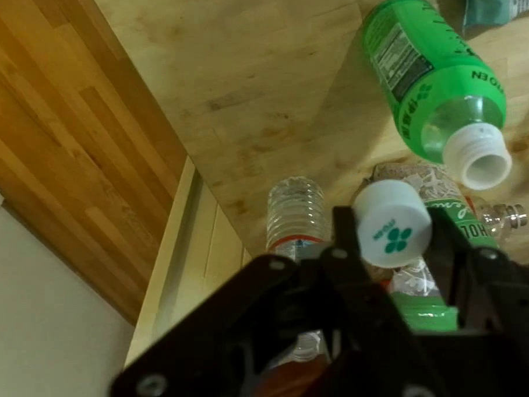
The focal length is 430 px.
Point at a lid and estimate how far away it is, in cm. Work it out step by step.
Location: (392, 225)
Endpoints: (385, 179), (401, 266)
Apparent size = √((401 - 385)² + (266 - 179)²) = 88 px
Physical size ≈ 3.4 cm
Distance from the camera = focal length · physical size / apparent size = 430 · 3.4 / 88 = 16.6 cm
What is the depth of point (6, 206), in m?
1.576
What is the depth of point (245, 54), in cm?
38.0
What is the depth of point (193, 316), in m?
0.098
